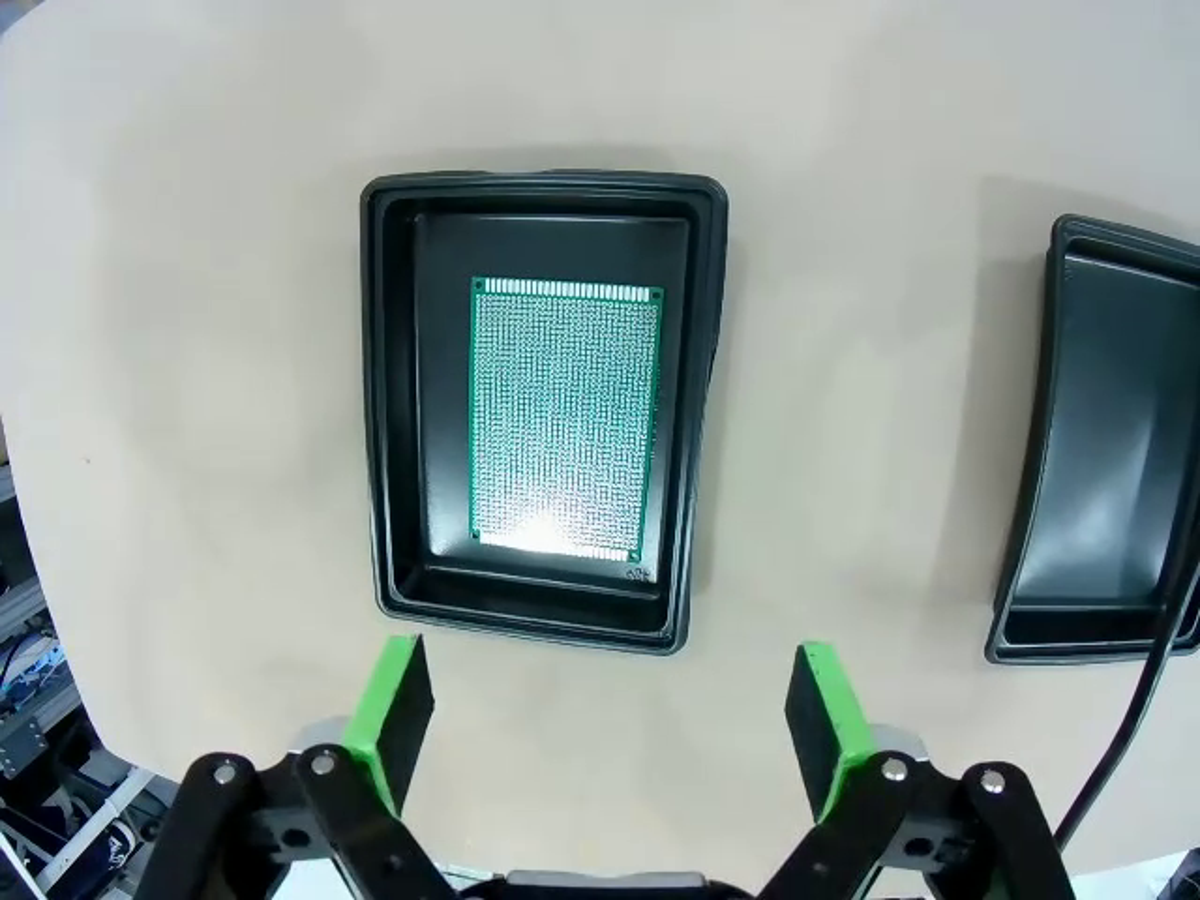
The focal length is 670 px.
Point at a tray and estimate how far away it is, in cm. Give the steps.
Position in the image: (576, 263)
Opposite edges: (366, 405), (702, 413)
Size in the image = sqrt((702 - 366)**2 + (413 - 405)**2) = 336 px
Actual size ~ 13.3 cm
Depth = focal length * actual size / size in the image = 670 * 13.3 / 336 = 26.5 cm
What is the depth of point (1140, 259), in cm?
20.3
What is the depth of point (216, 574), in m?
0.344
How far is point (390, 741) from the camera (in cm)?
10.9
